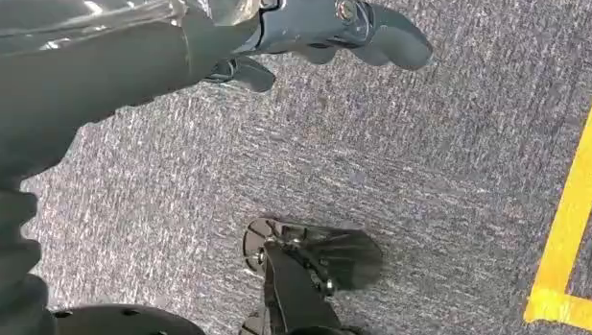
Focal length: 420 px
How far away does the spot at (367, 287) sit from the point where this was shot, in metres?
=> 0.506
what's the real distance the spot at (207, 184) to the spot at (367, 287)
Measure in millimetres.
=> 247
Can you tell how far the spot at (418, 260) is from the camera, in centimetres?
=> 49.9
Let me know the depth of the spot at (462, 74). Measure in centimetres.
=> 48.9
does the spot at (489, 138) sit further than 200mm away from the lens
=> yes
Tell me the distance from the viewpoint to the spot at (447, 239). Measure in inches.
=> 19.3
